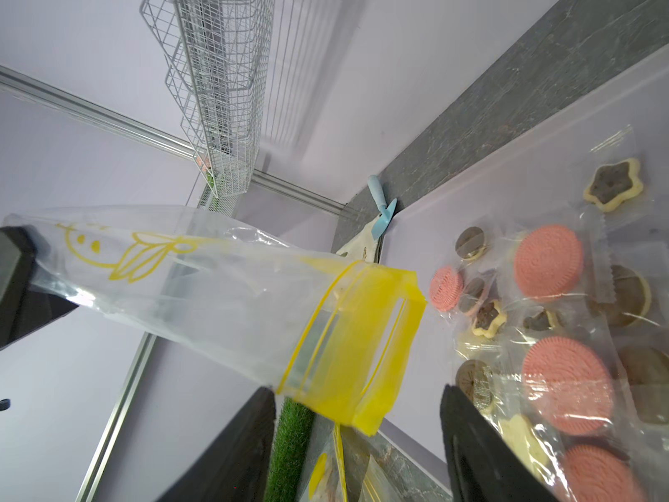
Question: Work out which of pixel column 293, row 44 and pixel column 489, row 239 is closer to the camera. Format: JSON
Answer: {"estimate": "pixel column 489, row 239"}

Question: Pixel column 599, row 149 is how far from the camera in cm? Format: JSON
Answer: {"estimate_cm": 17.6}

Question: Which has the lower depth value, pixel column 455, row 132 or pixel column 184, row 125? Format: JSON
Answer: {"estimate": "pixel column 455, row 132"}

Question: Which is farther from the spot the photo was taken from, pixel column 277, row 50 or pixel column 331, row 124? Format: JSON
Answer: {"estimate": "pixel column 331, row 124"}

